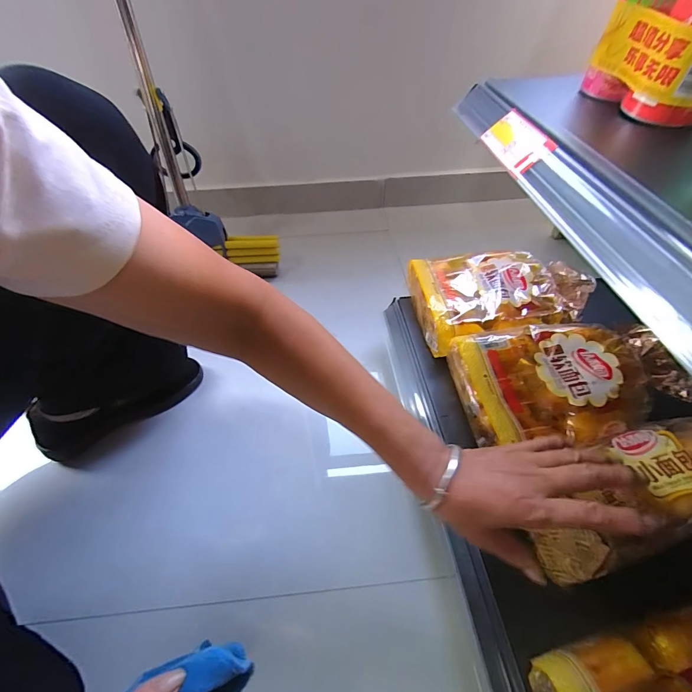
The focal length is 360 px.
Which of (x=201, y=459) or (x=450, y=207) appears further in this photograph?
(x=450, y=207)

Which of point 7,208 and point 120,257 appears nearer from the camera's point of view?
point 7,208

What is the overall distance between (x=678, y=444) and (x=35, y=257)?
561mm

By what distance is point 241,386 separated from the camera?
26.70 inches

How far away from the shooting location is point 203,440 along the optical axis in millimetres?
621

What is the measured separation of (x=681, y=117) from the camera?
0.32 m

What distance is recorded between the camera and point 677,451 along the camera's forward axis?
0.37 metres

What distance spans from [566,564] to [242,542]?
406mm

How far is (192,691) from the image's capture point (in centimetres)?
26.5

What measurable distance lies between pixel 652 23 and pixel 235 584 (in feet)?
2.39

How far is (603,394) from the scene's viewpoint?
0.43 metres

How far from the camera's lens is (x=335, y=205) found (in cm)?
102.2

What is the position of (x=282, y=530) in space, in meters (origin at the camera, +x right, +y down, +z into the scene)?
(-0.093, 0.271, 0.536)

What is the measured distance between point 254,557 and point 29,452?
57.8 centimetres

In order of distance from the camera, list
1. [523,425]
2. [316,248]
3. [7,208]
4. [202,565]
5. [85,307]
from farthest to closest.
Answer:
[316,248], [202,565], [523,425], [85,307], [7,208]

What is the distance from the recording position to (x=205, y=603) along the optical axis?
1.503 ft

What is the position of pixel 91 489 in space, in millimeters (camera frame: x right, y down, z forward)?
(-387, 217, 554)

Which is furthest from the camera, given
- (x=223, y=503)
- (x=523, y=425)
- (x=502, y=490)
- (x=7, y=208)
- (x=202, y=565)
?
(x=223, y=503)

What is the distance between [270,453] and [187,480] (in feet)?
0.44

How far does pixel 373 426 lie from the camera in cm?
32.8

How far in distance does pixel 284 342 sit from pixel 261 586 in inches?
13.92

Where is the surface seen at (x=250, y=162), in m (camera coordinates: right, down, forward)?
(-0.233, -0.448, 0.891)

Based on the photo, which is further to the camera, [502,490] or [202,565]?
[202,565]
